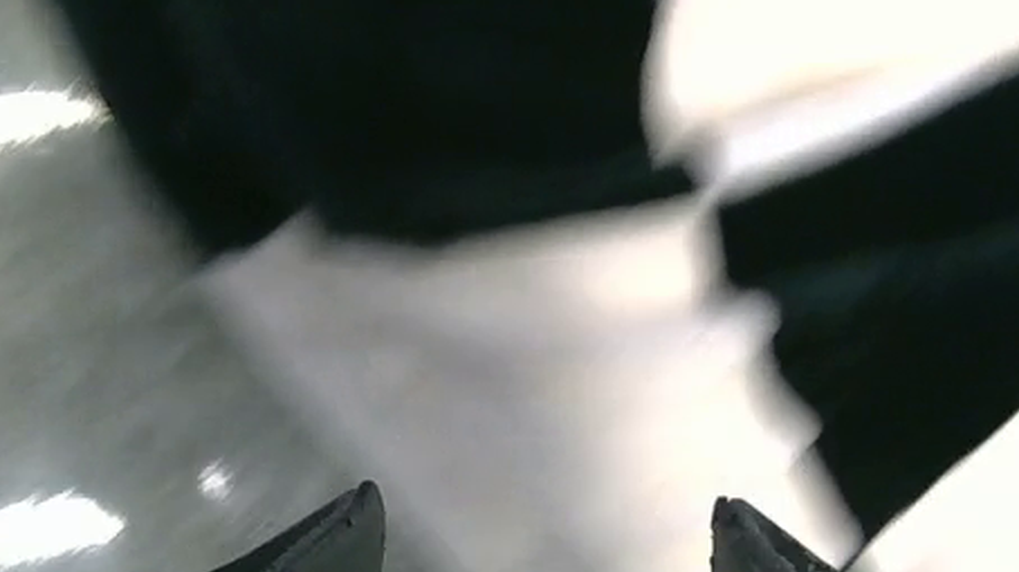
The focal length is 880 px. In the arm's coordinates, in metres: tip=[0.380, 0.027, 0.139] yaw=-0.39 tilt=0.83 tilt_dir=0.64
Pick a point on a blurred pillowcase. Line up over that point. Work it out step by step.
Blurred pillowcase: pixel (539, 337)
Spot straight below the gripper: (356, 394)
Offset right in the picture ~ 0.054 m
Offset up in the picture ~ 0.016 m
Picture right, in the arm's axes = (cos(yaw), sin(yaw)) = (cos(-0.39), sin(-0.39)) = (0.925, -0.380)
Picture up, in the arm's axes = (-sin(yaw), cos(yaw)) = (0.380, 0.925)
Move = offset right * picture right + offset up * picture up = 0.054 * (0.925, -0.380) + 0.016 * (0.380, 0.925) = (0.056, -0.006) m
New position = tip + move = (0.380, 0.027) + (0.056, -0.006) = (0.436, 0.021) m
Length of the move = sqrt(0.056**2 + (-0.006)**2) = 0.056 m
Lined up before the move (within 0.02 m)? 0.056 >= 0.02, so no
